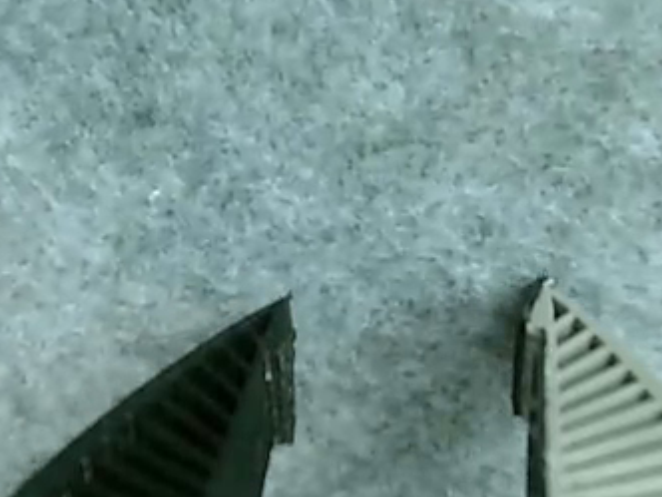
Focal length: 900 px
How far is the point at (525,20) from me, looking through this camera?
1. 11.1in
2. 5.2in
2. 5.2in
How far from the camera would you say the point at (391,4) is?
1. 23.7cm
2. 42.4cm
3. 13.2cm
3. 13.2cm
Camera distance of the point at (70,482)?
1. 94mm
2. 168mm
1. 94mm
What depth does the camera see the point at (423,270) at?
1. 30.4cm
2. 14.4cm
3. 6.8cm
2. 14.4cm
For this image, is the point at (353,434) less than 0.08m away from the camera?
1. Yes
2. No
2. No
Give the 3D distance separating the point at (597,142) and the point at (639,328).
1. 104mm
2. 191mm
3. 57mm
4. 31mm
4. 31mm
